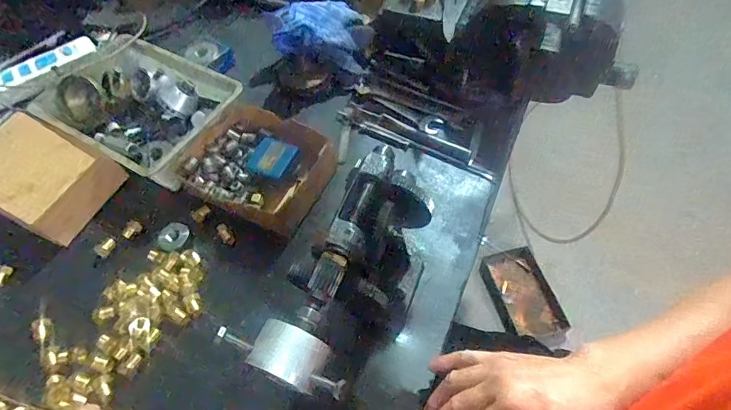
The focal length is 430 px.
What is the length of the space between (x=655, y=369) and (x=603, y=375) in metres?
0.040

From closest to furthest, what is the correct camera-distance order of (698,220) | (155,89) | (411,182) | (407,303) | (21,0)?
(411,182), (407,303), (155,89), (21,0), (698,220)

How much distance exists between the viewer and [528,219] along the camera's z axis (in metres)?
1.103

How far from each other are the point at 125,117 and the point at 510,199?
880 mm

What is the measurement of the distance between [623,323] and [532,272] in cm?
22.7

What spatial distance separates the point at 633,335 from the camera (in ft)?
1.184

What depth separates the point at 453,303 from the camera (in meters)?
0.467

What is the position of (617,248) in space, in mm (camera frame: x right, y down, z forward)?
(605, 105, 1034)

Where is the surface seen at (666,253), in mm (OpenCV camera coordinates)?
(711, 115, 1014)

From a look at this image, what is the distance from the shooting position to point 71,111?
0.616m

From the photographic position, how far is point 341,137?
2.011 ft

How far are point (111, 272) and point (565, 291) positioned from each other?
3.184ft

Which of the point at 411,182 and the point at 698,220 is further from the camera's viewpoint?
the point at 698,220

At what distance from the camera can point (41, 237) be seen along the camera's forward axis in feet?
1.708

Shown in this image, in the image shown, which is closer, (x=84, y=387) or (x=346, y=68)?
(x=84, y=387)

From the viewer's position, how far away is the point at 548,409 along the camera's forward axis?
30.5cm

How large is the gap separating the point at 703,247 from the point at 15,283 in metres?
1.300

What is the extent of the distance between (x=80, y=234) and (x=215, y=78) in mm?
264

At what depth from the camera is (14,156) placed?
1.784 ft

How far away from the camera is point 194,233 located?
52.5 centimetres

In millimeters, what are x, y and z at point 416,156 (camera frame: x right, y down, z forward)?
(68, -65, 574)

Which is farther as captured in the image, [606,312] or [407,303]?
[606,312]

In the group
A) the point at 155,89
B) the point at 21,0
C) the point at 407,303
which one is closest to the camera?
the point at 407,303
